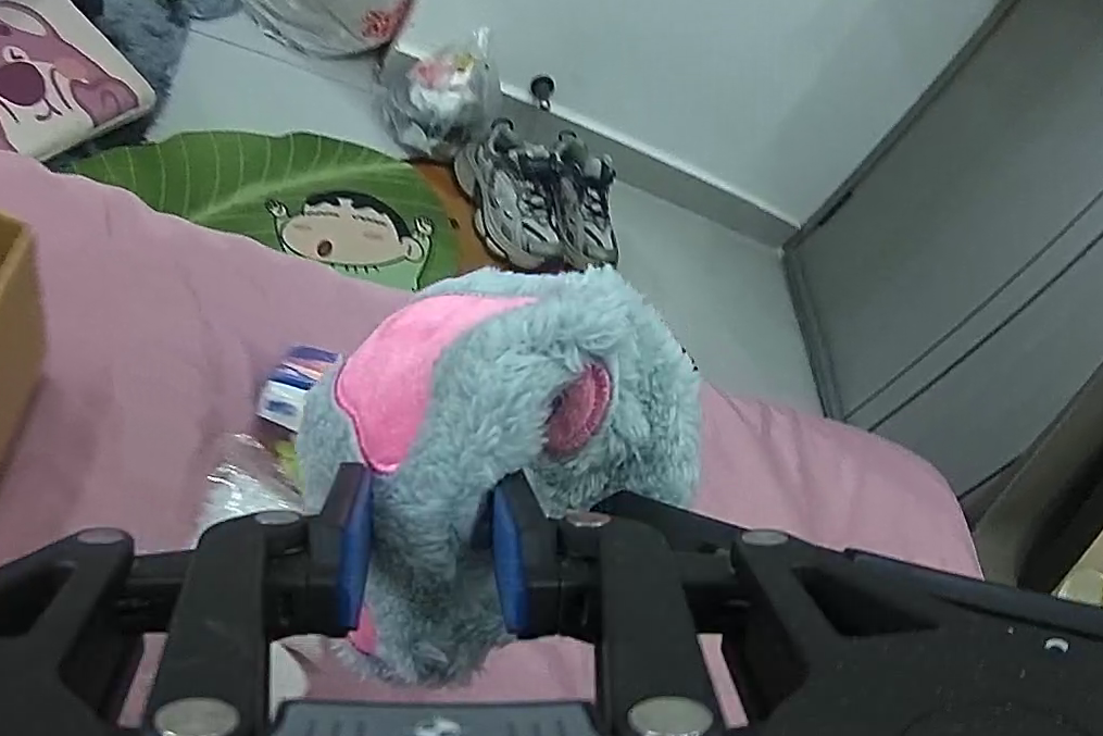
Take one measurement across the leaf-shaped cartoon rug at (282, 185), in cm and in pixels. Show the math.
True size ~ 46.0 cm
Endpoints: (155, 143), (454, 243)
Apparent size = sqrt((454 - 155)**2 + (243 - 143)**2) = 315 px
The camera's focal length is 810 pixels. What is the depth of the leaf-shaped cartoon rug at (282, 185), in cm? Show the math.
Distance = focal length * true size / apparent size = 810 * 46.0 / 315 = 118.3 cm
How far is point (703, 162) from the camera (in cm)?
149.3
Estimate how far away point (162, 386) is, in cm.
35.6
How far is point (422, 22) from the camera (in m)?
1.320
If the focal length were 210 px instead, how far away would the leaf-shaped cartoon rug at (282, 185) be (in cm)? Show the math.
Distance = focal length * true size / apparent size = 210 * 46.0 / 315 = 30.7 cm
